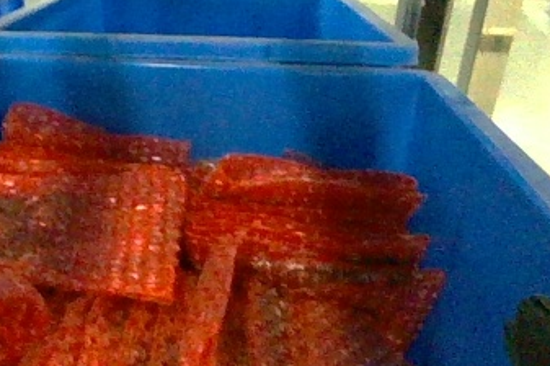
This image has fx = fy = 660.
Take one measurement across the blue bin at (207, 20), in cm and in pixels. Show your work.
Physical span: about 34.8 cm
Endpoints: (16, 14), (391, 26)
Span in the image = sqrt((391 - 16)^2 + (26 - 14)^2) = 375 px
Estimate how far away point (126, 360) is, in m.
0.306
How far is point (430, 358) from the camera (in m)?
0.378
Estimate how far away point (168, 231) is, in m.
0.385
